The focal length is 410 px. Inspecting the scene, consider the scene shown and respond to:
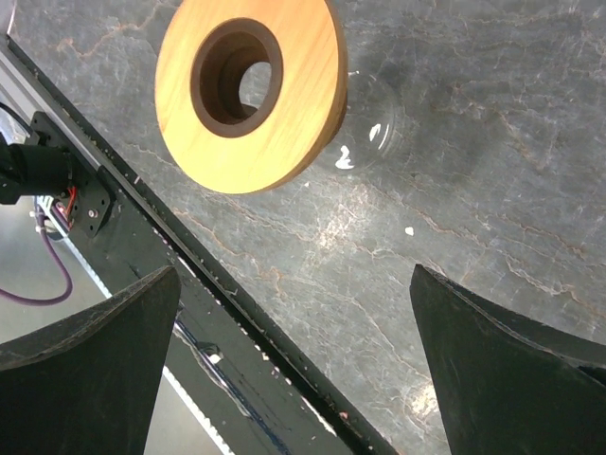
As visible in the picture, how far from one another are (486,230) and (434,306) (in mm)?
190

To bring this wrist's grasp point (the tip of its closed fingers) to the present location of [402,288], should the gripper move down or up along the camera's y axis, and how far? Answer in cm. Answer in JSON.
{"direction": "down", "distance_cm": 3.1}

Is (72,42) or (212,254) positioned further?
(72,42)

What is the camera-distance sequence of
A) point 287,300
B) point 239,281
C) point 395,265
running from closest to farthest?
1. point 395,265
2. point 287,300
3. point 239,281

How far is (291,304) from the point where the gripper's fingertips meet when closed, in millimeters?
236

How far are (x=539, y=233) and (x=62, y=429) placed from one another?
0.948ft

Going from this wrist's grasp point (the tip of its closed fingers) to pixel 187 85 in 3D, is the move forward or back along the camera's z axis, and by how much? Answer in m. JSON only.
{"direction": "forward", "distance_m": 0.081}

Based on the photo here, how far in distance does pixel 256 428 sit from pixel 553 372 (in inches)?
15.38

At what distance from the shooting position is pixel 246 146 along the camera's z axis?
0.21 m

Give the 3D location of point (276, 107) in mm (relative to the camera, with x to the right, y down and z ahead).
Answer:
(-13, -59, 203)

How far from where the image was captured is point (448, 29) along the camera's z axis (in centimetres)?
29.6

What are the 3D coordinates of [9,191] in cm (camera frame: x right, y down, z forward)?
(-32.5, -3.9, 44.6)

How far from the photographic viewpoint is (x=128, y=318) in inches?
4.13

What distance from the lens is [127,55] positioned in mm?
467

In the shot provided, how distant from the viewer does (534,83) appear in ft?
0.89

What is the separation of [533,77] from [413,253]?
0.481 feet

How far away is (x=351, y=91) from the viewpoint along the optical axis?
33.5 cm

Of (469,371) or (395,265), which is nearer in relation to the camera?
(469,371)

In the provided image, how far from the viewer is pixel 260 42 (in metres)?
0.20

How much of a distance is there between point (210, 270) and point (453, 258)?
0.25 meters

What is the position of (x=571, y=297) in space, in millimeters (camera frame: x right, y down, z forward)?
(178, 46, 269)

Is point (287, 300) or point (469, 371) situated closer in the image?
point (469, 371)

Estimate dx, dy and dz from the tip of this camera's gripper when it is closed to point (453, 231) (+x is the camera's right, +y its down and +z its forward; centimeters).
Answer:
(11.5, -1.5, 15.5)

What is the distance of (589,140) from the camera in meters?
0.26

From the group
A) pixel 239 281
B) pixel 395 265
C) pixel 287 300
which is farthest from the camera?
pixel 239 281

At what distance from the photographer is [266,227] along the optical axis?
1.269 ft
